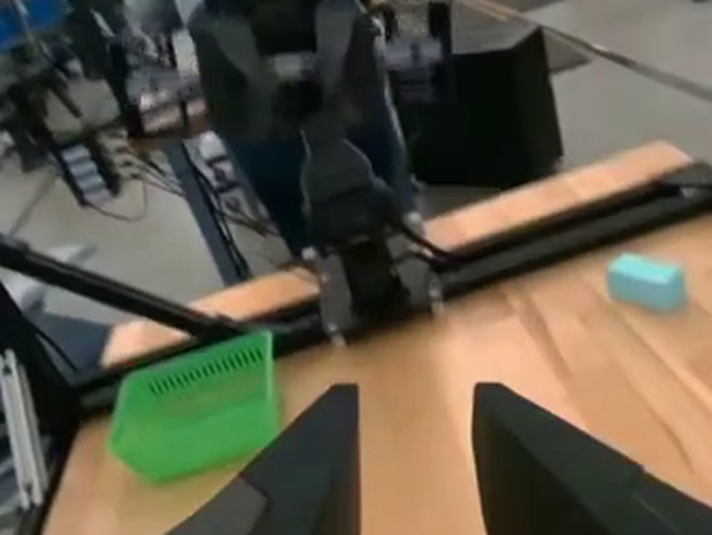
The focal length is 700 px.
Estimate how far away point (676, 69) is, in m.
3.297
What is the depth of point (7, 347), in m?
0.680
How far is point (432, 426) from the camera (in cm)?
57.1
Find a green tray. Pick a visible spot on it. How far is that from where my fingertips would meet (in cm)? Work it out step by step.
Where the fingertips would meet: pixel (428, 414), depth: about 10.9 cm
Green tray: pixel (223, 377), depth: about 67.2 cm
Forward = object depth - fingertip depth = 67.2 - 10.9 = 56.3 cm
Right of the fingertips: about -14.3 cm
Down from the fingertips: about 6.0 cm
Distance = sqrt(forward^2 + right^2 + down^2) = sqrt(56.3^2 + (-14.3)^2 + 6.0^2) = 58.4 cm
